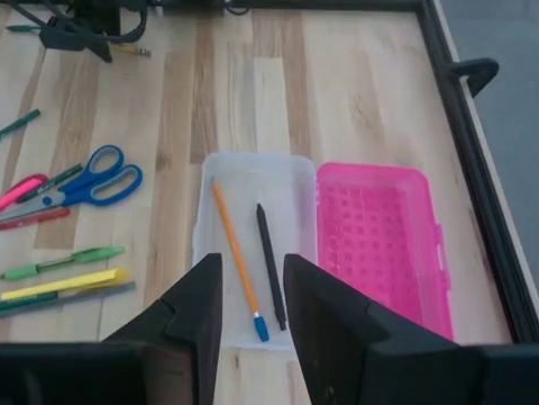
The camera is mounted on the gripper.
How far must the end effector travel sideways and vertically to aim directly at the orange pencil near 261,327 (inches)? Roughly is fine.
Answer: 1in to the right, 8in down.
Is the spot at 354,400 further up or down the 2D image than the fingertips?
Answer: Down.
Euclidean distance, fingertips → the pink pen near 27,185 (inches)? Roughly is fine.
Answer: 16in.
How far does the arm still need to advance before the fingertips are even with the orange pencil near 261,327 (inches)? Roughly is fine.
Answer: 8in.
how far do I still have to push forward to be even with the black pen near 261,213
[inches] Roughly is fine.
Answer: 12in.
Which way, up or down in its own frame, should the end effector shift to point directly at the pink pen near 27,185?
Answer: Down.
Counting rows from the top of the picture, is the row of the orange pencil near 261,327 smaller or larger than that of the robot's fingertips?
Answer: Larger.
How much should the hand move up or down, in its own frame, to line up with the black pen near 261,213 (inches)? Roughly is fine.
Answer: 4in down.
